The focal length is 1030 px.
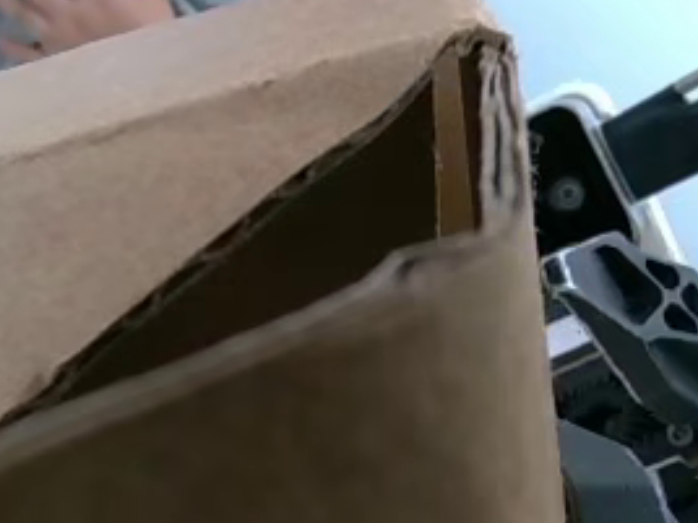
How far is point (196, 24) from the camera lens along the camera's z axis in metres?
0.123

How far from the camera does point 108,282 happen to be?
6.6 centimetres

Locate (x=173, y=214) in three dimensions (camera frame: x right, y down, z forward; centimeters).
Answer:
(-1.1, -0.3, 6.8)

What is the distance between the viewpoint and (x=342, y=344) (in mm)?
53

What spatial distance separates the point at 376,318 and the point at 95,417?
1.6 cm

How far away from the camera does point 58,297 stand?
0.067 metres

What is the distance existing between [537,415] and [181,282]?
0.024 m

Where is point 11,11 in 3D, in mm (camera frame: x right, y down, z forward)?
(-272, -200, 869)

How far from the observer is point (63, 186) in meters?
0.074

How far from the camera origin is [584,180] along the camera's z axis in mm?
221

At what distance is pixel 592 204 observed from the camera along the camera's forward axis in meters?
0.219

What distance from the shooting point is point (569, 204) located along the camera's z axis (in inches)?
8.63

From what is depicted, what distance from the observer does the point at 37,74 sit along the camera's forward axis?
0.129 meters

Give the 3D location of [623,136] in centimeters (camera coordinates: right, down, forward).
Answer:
(6.9, -3.1, 25.6)
